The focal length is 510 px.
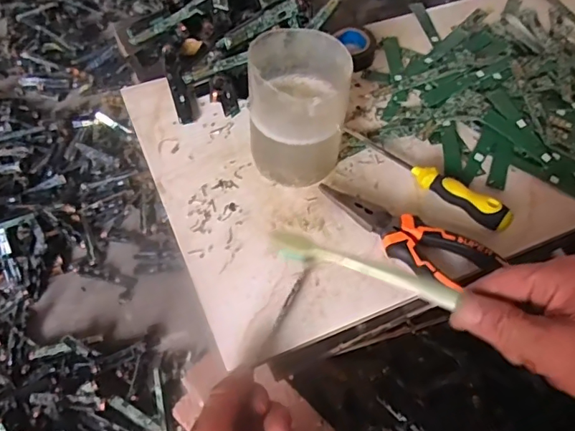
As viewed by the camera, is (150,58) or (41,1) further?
(41,1)

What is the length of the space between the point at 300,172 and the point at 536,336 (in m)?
0.204

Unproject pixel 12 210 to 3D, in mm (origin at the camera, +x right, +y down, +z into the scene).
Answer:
(-458, -9, 854)

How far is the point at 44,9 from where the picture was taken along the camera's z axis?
1.126m

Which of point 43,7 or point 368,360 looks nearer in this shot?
point 368,360

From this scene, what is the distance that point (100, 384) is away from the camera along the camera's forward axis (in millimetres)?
732

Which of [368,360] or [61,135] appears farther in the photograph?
[61,135]

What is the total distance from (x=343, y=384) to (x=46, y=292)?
1.609 feet

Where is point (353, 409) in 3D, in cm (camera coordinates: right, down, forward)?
(9.5, 28.2, 74.3)

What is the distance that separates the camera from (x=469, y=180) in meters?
0.427

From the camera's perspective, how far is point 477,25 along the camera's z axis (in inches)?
21.17

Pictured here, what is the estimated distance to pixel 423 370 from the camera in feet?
2.482

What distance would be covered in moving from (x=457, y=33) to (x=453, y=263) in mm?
270

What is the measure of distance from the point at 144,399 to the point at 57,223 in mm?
338

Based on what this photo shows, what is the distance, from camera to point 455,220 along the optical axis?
1.341ft

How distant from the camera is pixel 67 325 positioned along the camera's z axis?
799 mm

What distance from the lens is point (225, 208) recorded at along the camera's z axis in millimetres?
409

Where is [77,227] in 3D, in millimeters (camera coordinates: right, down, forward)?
(-358, 20, 872)

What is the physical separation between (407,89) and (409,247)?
6.94 inches

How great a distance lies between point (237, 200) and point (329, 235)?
0.079 metres

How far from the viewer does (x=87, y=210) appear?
0.891 m

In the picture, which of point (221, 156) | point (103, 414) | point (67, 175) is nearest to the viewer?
point (221, 156)

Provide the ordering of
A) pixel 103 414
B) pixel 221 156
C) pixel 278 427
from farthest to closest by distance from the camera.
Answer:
1. pixel 103 414
2. pixel 221 156
3. pixel 278 427
